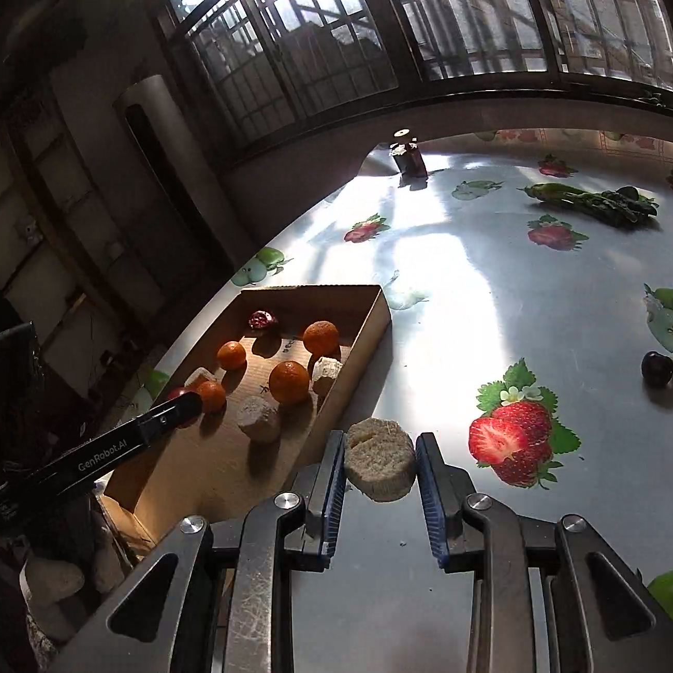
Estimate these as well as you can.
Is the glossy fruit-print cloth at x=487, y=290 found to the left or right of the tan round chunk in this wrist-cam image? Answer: right
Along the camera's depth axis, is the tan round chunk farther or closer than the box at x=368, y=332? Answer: closer
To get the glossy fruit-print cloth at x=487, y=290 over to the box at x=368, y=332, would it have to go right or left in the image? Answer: left
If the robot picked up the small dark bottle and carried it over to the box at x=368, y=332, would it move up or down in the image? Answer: down
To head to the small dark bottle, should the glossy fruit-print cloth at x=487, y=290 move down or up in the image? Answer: up
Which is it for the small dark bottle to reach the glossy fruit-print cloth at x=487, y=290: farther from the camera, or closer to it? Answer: closer
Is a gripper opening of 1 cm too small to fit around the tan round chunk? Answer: yes
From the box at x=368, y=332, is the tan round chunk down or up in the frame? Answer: down
